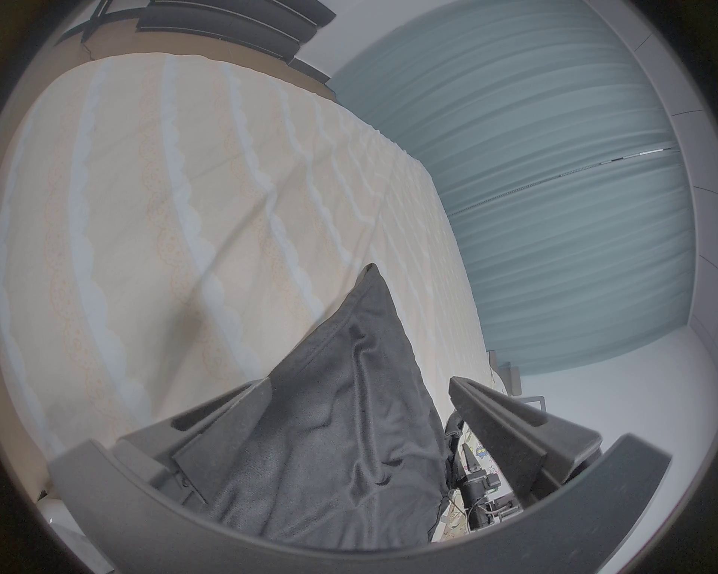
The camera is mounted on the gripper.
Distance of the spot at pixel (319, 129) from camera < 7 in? nope
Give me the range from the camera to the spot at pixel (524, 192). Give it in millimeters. 999 mm
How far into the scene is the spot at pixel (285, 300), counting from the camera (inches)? 6.2 in
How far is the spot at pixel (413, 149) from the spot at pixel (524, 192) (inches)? 34.6 in
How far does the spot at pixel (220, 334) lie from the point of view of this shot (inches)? 4.3 in
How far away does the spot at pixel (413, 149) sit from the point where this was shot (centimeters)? 127.7 cm
